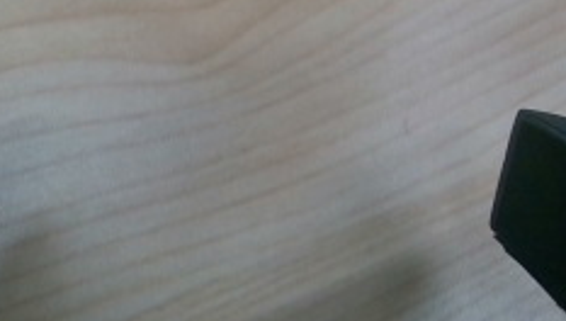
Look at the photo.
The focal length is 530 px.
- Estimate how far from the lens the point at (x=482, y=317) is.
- 0.115 meters.
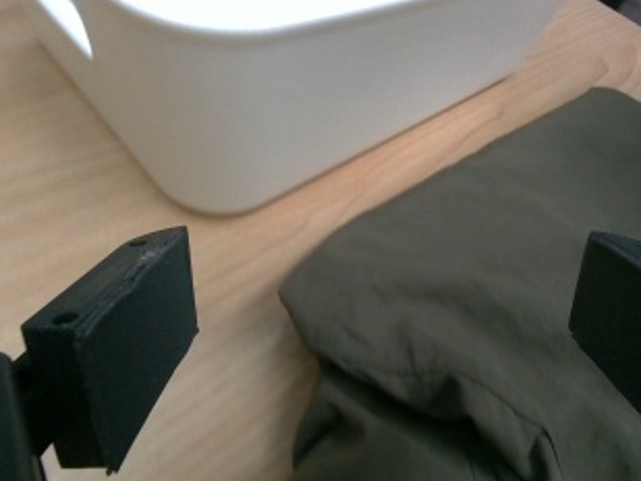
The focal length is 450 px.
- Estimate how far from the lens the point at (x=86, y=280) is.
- 0.074 meters.
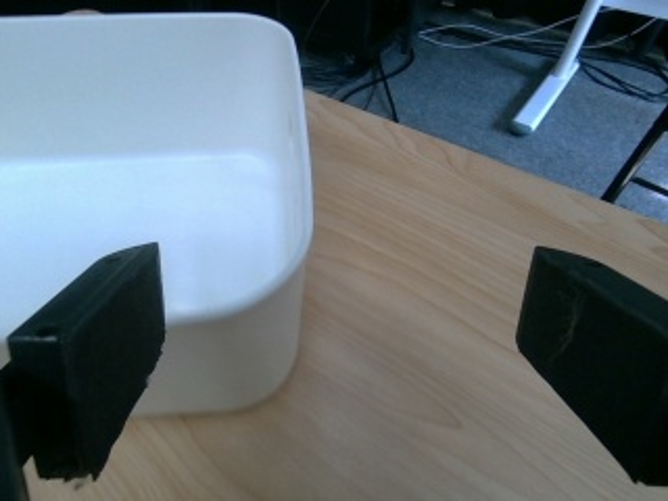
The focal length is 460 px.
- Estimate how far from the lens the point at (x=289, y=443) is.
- 0.191 meters.
